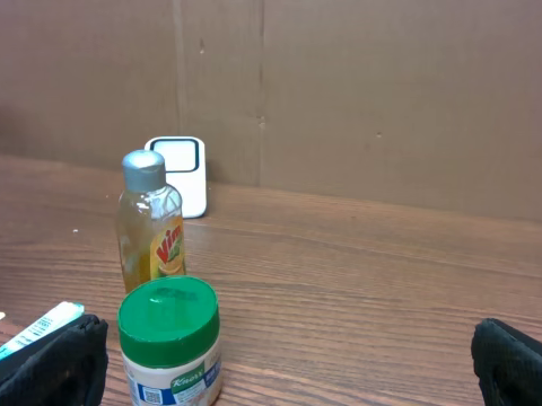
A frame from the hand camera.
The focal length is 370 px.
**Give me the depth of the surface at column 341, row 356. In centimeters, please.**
I'd estimate 31.8 centimeters.

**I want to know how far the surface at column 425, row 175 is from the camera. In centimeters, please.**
57.2 centimeters or so.

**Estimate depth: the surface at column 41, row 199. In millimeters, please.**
It's roughly 589 millimeters from the lens.

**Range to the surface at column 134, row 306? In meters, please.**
Depth: 0.254 meters.

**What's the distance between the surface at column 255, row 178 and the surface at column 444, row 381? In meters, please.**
Estimated: 0.441 meters.

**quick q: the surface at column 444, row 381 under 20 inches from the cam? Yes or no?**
yes

